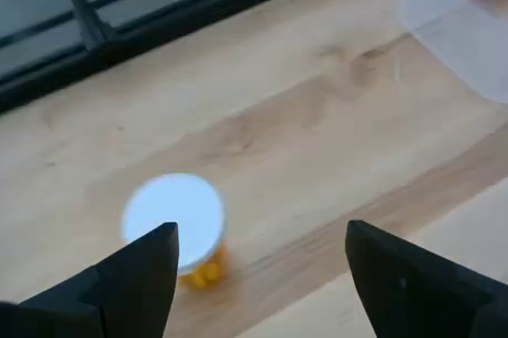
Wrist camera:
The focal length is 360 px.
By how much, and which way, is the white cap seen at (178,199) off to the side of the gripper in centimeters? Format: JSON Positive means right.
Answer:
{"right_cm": -3.3}
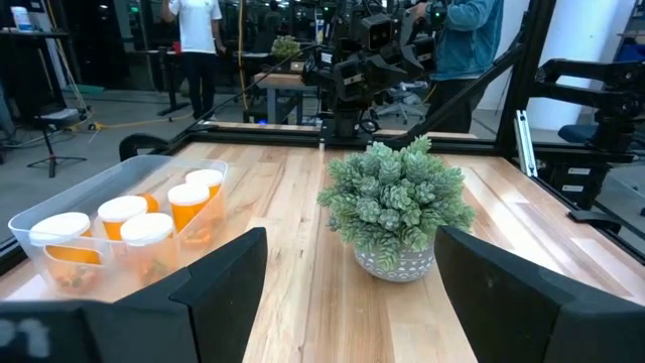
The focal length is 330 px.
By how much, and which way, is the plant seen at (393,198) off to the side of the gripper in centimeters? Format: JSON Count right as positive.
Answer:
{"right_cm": 5.0}
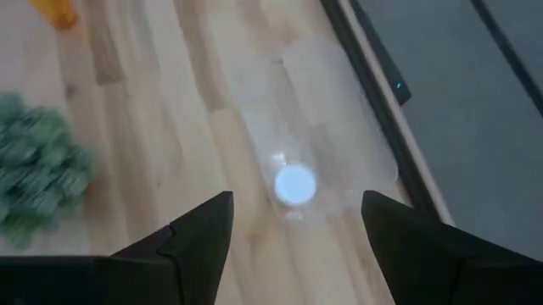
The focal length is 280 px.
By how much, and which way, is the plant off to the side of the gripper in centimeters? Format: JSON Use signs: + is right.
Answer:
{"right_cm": -20.9}
